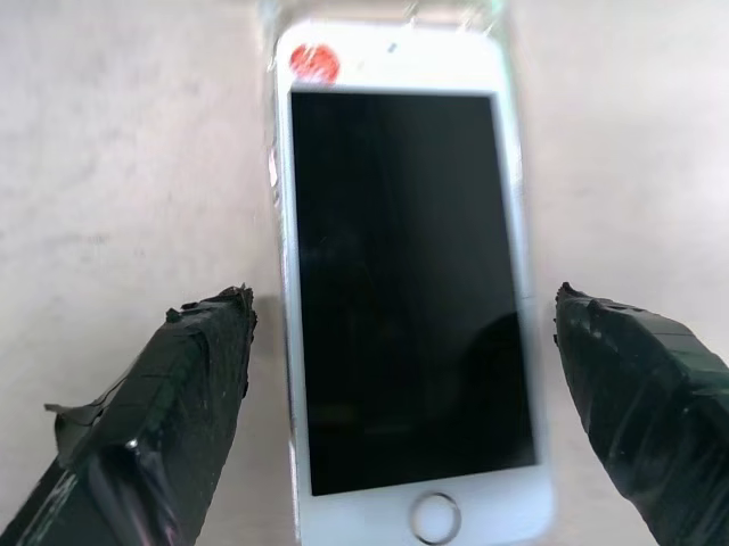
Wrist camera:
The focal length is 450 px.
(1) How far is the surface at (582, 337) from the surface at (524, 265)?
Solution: 1.3 inches.
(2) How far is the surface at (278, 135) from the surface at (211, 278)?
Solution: 1.5 inches.
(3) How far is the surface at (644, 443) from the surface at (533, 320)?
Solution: 1.9 inches.
